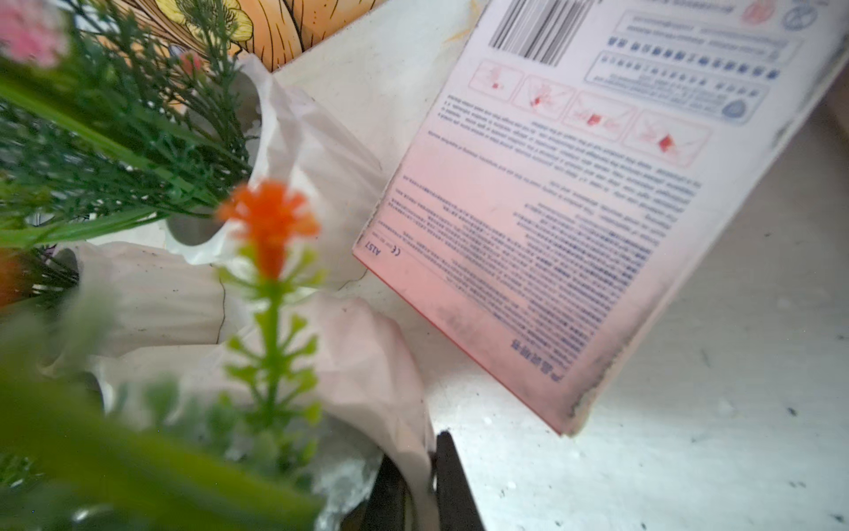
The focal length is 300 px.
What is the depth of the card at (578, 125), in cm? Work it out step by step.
Physical size ≈ 10.2 cm
Edge pixels: (466, 43), (723, 231)
Size in the image = √((723 − 466)² + (231 − 43)²) = 318 px
Distance = focal length × physical size ÷ size in the image = 300 × 10.2 ÷ 318 = 9.6 cm
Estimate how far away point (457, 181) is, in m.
0.11
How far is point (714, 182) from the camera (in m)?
0.08
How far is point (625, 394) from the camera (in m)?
0.12
